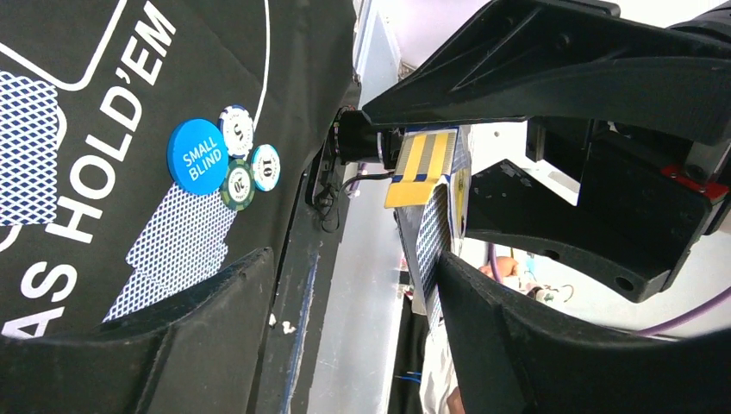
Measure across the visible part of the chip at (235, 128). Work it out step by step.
True size ≈ 3.9 cm
Endpoints: (235, 105), (235, 157)
Size in the image = 157 - 105 = 52 px
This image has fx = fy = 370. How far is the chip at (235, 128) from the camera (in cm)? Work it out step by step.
Depth = focal length · true size / size in the image = 370 · 3.9 / 52 = 27.8 cm
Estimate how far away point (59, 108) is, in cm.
16.8
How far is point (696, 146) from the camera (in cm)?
12.7
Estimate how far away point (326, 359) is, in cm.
47.8
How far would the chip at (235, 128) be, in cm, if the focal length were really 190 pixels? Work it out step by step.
Depth = focal length · true size / size in the image = 190 · 3.9 / 52 = 14.2 cm
